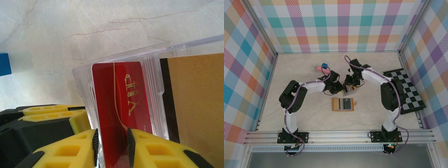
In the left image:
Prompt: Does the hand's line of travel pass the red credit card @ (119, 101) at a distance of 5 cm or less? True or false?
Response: true

